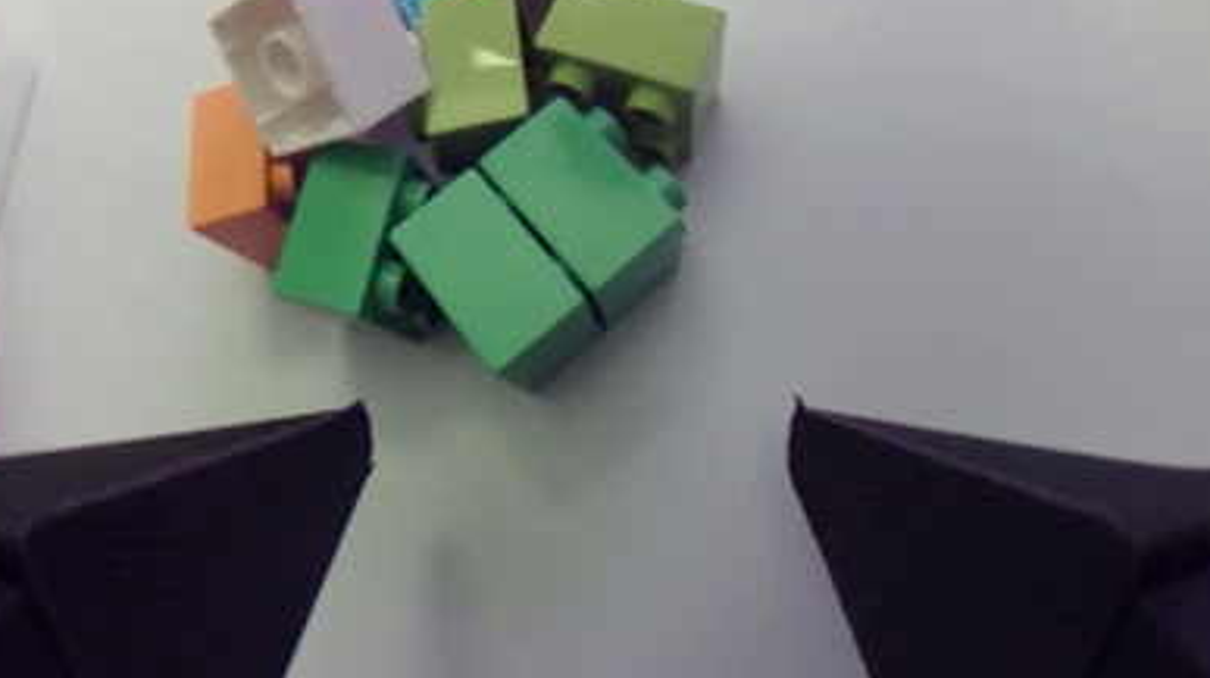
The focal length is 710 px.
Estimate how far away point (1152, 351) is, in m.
0.12
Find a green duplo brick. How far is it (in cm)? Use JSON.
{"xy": [595, 204], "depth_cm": 11.7}
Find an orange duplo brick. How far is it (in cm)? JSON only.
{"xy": [236, 170], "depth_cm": 12.9}
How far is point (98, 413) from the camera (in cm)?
15.2
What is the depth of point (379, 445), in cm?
14.1
